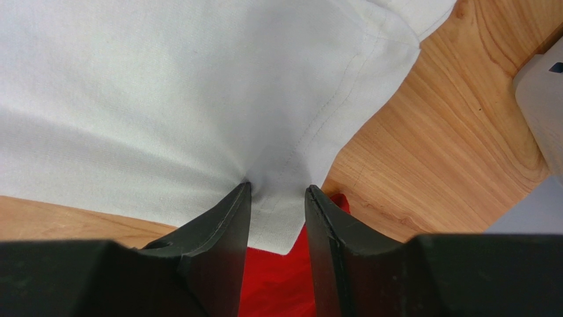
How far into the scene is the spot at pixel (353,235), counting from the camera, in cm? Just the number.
8.1
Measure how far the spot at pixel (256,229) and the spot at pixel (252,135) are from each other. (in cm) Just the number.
6.2
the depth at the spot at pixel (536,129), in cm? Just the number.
18.9
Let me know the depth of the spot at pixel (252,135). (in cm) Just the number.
13.7
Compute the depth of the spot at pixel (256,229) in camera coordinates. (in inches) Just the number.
6.6
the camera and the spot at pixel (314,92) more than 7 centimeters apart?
yes
